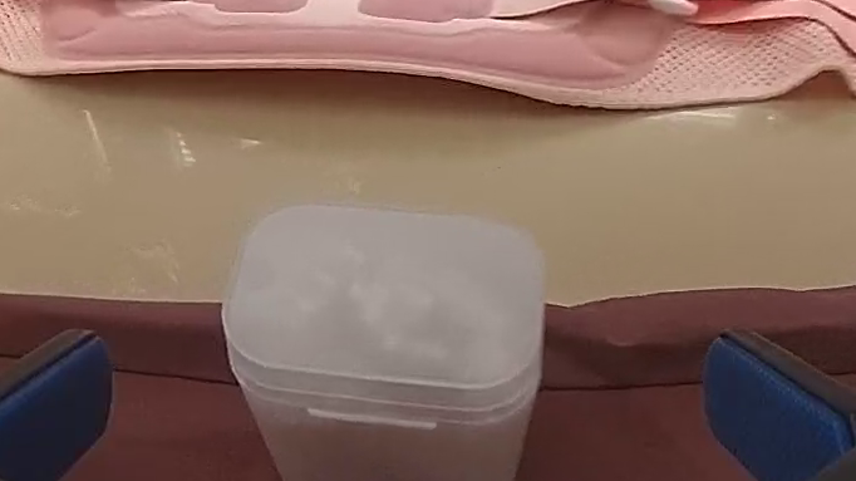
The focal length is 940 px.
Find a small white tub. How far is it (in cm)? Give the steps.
Location: (385, 337)
Edges: (228, 346), (539, 376)
Apparent size = √((539 - 228)² + (376 - 346)²) = 312 px
Actual size ≈ 6.2 cm
Depth = focal length × actual size / apparent size = 940 × 6.2 / 312 = 18.7 cm
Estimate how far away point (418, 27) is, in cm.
35.8
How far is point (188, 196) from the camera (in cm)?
31.8
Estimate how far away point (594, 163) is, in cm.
32.2
